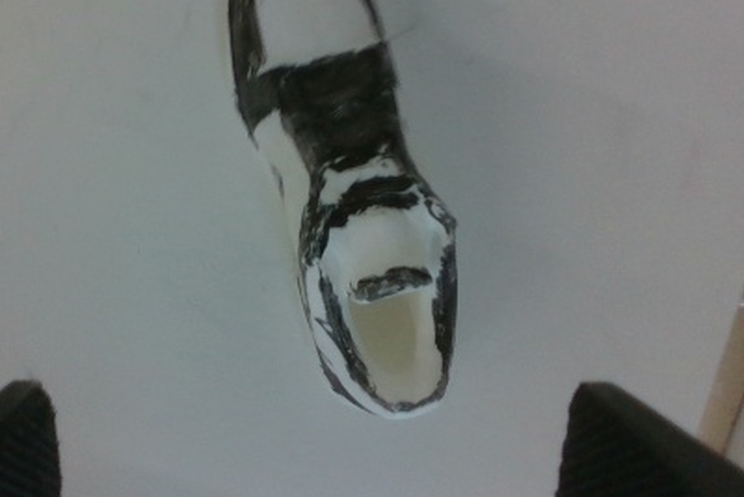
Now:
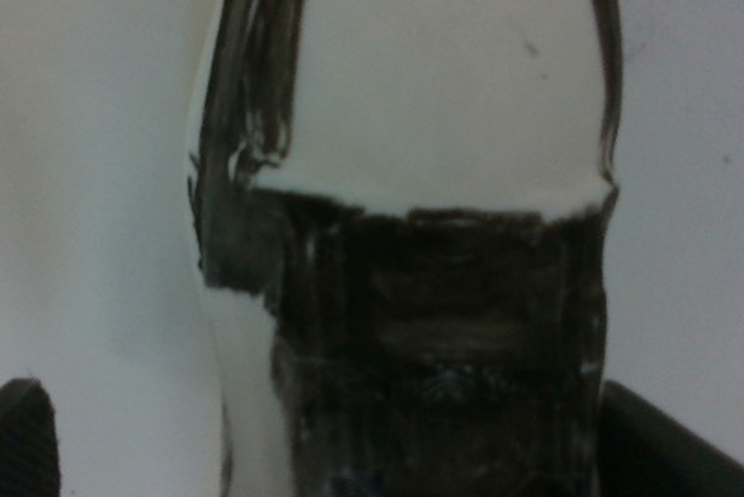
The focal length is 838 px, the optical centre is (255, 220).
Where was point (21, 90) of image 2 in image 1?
[173, 108]
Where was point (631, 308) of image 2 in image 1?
[465, 165]
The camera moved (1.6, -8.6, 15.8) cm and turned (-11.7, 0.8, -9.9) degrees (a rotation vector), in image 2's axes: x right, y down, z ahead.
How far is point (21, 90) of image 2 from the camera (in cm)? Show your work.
Match in image 1: (173, 108)
Lens distortion: small
With the camera's turn undone = (173, 108) rotated by (11.7, -0.8, 9.9) degrees = (194, -88)
Parallax in y = -88 - 90 = -178 px
Pixels from centre = -88 - 220 = -308 px
Depth = (focal length · move down - pixels from centre · move ahead) / parallax = (838 · (-8.6) - (-308) · 15.8) / (-178) = (-7206.8 - (-4866.4)) / (-178) = -2340.4 / (-178) = 13.1 cm
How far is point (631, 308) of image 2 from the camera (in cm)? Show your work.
Match in image 1: (465, 165)
Lens distortion: small
With the camera's turn undone = (465, 165) rotated by (11.7, -0.8, 9.9) degrees = (480, 27)
Parallax in y = 27 - 308 = -281 px
Pixels from centre = 27 - 220 = -193 px
Depth = (focal length · move down - pixels from centre · move ahead) / parallax = (838 · (-8.6) - (-193) · 15.8) / (-281) = (-7206.8 - (-3049.4)) / (-281) = -4157.4 / (-281) = 14.8 cm
